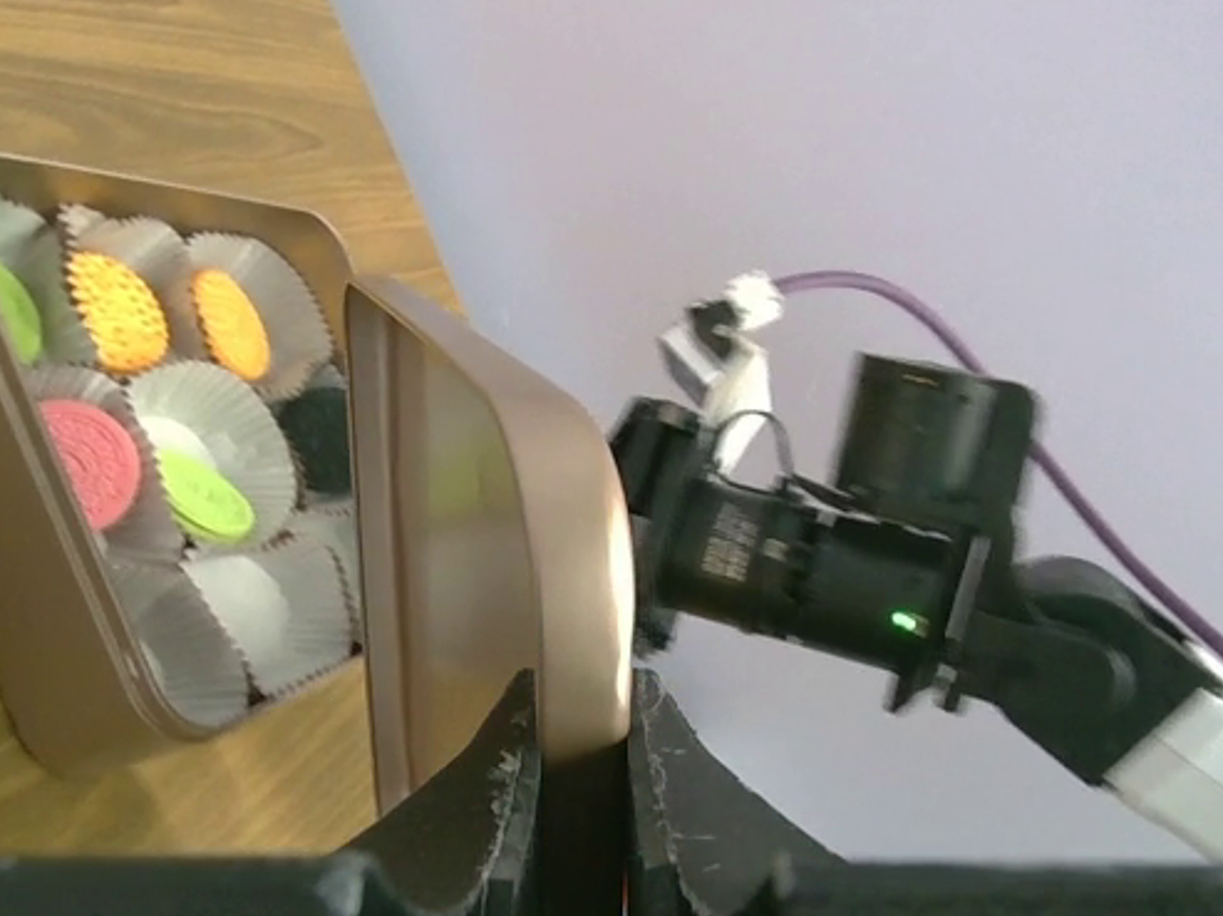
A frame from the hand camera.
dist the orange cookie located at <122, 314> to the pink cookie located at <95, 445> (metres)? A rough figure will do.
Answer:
0.06 metres
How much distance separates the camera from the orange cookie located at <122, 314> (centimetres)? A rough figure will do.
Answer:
35 centimetres
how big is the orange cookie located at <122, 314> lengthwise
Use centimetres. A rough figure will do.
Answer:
4 centimetres
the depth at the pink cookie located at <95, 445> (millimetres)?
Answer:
317 millimetres
